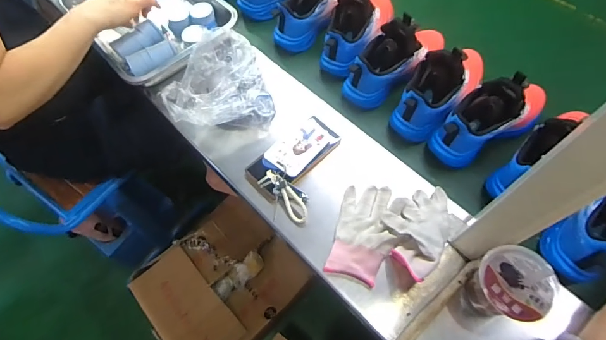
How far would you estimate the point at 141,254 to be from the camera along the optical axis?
1131 mm

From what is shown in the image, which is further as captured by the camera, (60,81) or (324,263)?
(60,81)

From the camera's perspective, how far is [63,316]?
129.3 cm

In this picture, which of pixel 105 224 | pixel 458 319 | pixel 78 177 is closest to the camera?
pixel 458 319

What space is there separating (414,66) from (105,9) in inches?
22.10

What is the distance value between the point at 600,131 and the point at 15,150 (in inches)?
38.60

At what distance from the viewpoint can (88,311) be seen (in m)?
1.305

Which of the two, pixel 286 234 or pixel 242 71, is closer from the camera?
pixel 286 234

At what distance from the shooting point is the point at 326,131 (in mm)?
638

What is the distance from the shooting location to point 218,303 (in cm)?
98.0

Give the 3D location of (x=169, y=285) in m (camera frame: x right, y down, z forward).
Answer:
(-0.365, 0.315, 0.977)

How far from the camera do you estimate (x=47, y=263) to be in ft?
4.467

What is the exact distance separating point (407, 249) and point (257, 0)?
616mm

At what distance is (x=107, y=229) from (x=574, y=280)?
108.2 centimetres

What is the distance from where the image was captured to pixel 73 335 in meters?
1.265

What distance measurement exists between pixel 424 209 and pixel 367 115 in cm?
23.3

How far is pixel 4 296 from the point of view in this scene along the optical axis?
1.289 m

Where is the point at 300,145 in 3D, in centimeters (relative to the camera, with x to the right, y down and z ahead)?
(-0.4, -4.2, 61.5)

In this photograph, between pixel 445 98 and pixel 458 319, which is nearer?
pixel 458 319

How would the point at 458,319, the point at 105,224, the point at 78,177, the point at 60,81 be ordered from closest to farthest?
the point at 458,319 → the point at 60,81 → the point at 78,177 → the point at 105,224

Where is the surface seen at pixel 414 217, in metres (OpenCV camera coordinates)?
(0.174, 0.074, 0.560)

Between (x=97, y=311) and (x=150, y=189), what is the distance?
547mm

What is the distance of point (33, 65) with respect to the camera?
54.6cm
